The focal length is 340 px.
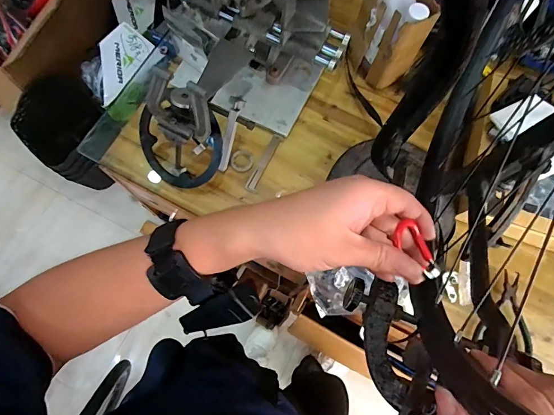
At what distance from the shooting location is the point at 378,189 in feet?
0.814

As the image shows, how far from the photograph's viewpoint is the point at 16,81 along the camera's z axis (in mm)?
1279

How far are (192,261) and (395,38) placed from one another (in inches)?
23.27

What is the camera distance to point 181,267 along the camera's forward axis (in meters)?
0.256

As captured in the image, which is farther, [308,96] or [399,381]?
[308,96]

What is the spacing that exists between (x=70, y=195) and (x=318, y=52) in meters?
1.352

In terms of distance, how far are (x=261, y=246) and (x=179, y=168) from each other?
1.568 ft

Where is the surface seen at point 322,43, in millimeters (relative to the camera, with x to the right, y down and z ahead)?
(88, -320, 665)

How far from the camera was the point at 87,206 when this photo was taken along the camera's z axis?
1589 millimetres

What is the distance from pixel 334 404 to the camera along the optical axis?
30.21 inches

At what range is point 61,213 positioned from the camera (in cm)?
158.3

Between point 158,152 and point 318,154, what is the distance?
336 millimetres

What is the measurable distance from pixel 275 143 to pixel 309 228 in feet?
1.637

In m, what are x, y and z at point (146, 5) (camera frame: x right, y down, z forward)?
(-0.585, -0.905, 1.518)

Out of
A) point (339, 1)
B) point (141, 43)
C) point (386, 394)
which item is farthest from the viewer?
point (141, 43)

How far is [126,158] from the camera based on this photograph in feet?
2.329

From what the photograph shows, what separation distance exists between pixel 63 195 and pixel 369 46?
1.444 metres

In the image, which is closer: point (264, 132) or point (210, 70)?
point (210, 70)

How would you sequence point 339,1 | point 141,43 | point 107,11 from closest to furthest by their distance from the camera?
1. point 339,1
2. point 141,43
3. point 107,11

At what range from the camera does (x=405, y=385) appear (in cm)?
26.4

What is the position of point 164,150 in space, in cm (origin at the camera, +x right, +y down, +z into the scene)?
(-24.0, -12.2, 72.5)

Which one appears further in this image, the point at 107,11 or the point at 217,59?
the point at 107,11

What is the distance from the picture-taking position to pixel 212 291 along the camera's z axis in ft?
0.914
